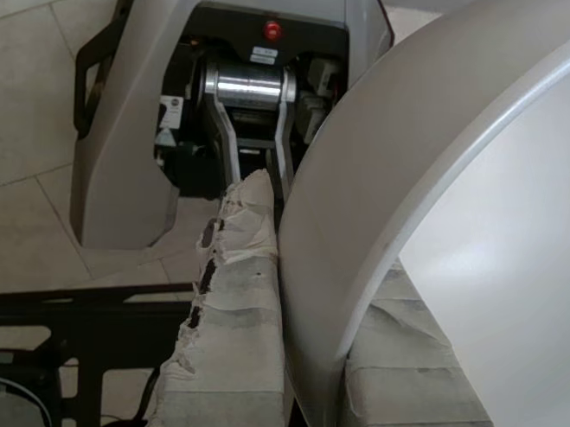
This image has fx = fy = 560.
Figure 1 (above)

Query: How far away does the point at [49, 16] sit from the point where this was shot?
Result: Around 40.4 in.
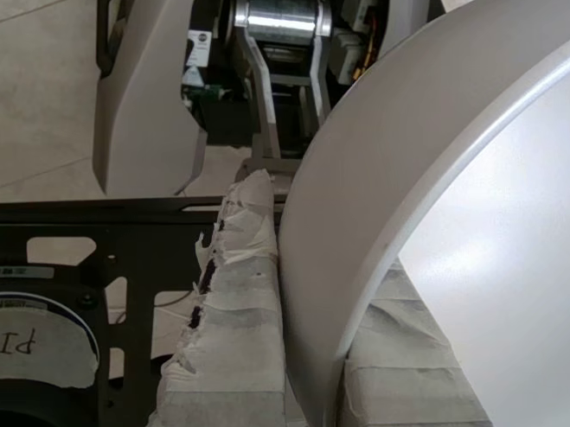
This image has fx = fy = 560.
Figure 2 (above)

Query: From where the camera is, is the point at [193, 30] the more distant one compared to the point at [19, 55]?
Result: No.
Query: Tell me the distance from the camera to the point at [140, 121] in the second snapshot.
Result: Around 36.5 in.
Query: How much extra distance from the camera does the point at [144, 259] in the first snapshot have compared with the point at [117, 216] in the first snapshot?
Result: Around 14.9 in.
